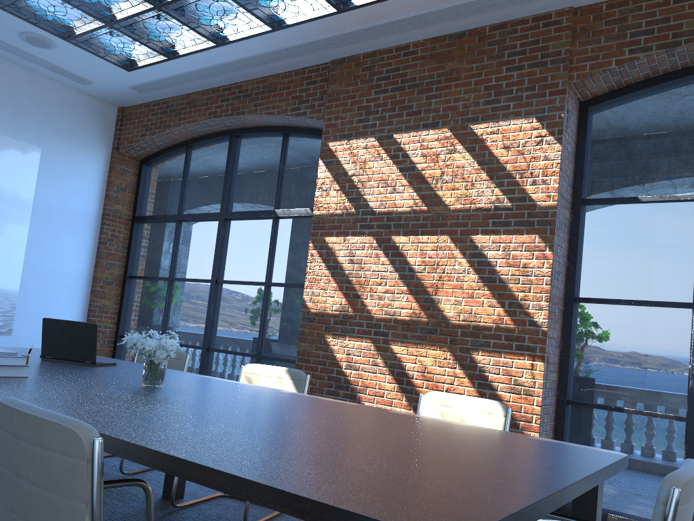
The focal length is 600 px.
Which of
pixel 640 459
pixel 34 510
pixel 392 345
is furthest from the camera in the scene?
pixel 392 345

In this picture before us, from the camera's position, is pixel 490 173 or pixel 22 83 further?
pixel 22 83

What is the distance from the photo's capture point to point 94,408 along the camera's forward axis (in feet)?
7.38

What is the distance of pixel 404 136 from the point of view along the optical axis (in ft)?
18.2

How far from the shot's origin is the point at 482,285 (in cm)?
492

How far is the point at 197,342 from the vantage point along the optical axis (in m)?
7.48

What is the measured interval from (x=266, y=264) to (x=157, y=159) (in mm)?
2678

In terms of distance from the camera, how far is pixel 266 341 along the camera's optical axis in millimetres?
6831

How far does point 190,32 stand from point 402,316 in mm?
3527

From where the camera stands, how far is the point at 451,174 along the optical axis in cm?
523

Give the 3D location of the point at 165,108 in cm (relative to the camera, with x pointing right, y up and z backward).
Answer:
(-234, 227, -776)

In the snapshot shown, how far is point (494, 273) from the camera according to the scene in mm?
4877

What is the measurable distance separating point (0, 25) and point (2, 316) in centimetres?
326

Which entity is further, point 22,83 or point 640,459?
point 22,83

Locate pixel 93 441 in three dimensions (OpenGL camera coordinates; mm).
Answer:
(-549, -339, -1300)

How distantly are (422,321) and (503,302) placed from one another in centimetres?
74

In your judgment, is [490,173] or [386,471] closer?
[386,471]

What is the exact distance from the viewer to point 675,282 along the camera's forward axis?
4.55 metres

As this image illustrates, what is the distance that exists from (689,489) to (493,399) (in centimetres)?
322

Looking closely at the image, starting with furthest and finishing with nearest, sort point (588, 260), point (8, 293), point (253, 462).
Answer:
point (8, 293)
point (588, 260)
point (253, 462)

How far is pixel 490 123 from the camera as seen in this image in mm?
5079

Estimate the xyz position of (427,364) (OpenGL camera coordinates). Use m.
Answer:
(0.68, -0.68, -5.11)

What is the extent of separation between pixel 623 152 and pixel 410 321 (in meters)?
2.23
